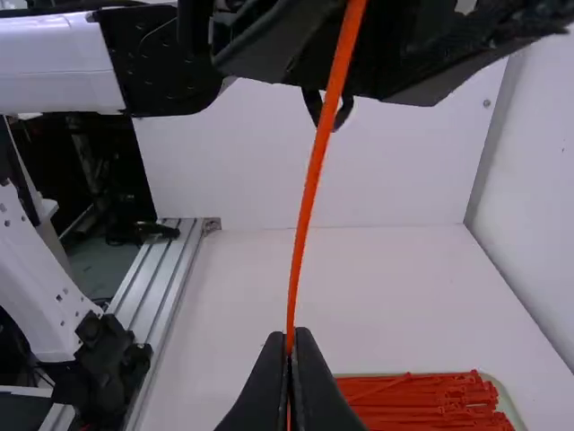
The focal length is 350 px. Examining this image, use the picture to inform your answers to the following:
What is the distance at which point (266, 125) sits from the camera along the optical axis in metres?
0.75

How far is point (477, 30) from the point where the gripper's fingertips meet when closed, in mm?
86

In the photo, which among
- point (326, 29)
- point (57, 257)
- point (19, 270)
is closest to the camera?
point (326, 29)

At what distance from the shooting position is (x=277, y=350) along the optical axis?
78mm

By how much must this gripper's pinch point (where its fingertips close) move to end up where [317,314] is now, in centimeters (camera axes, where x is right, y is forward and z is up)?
(5.5, 56.7, -14.4)

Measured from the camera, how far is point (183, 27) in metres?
0.12

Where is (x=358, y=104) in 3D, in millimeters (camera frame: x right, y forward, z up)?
(145, 728, 238)

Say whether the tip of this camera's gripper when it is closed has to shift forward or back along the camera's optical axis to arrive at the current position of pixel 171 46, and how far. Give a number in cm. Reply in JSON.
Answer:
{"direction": "forward", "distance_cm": 8.9}

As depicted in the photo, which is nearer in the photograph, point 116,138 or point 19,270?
point 19,270

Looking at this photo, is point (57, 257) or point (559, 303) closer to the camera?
point (559, 303)

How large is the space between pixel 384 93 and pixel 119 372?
54.5cm

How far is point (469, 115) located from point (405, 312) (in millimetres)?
437

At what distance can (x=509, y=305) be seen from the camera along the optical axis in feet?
2.20

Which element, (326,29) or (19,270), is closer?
(326,29)

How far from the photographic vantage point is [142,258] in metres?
0.76

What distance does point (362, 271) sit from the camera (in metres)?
0.76

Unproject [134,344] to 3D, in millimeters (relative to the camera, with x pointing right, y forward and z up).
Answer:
(-243, 551, -196)

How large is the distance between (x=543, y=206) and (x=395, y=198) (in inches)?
11.79

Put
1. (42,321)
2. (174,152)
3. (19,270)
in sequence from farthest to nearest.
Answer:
(174,152), (42,321), (19,270)

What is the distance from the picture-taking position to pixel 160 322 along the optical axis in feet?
2.02

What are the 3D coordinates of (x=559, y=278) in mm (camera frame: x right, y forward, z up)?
(471, 605, -103)

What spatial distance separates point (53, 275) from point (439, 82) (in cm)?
40.4

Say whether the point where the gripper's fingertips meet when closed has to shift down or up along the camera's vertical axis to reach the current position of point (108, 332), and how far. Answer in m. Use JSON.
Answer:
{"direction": "down", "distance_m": 0.104}

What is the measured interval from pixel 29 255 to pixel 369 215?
2.324 ft

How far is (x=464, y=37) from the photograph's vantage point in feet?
0.25

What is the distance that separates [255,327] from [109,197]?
170.3 centimetres

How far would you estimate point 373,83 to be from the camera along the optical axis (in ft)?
0.41
